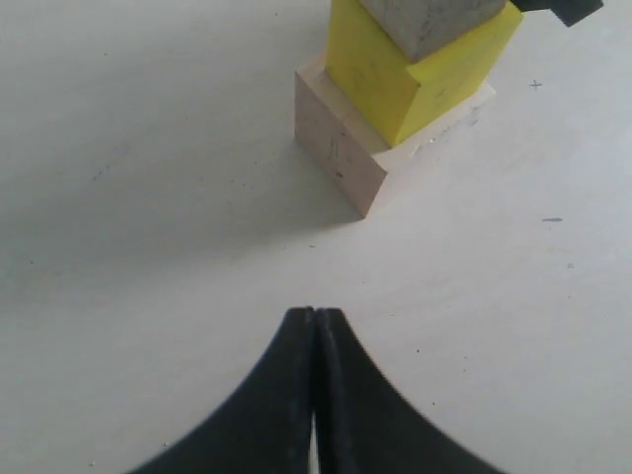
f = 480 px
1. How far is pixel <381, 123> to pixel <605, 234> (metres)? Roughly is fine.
~0.19 metres
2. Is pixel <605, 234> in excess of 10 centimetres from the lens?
Yes
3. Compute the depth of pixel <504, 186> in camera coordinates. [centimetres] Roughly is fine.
~34 centimetres
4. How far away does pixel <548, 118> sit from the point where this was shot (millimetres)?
~356 millimetres
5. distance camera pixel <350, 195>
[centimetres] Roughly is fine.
~32 centimetres
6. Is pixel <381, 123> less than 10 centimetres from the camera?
No
